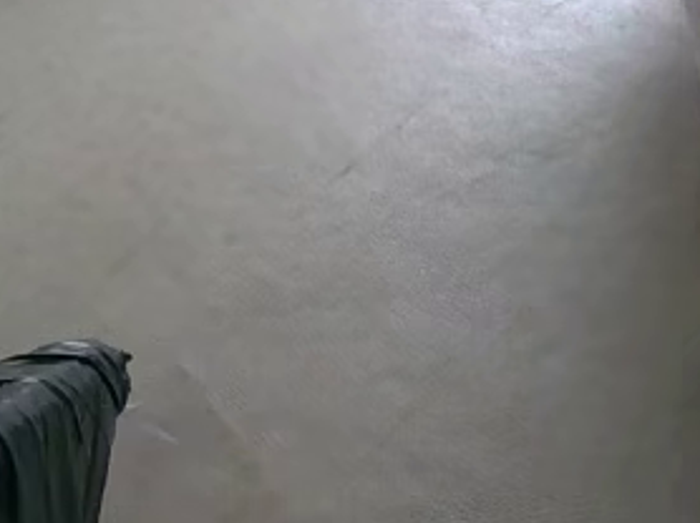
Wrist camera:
1. How far back from the lens is the surface at (x=263, y=343)?
0.127 m
2. does the surface at (x=328, y=202) sit further than 0.06 m away from the lens
Return a boolean.
True
3. What's the distance from my viewpoint to the surface at (x=96, y=159)?
0.155 m
4. What depth would a depth sensor at the camera report for the surface at (x=13, y=255)?
0.141 m
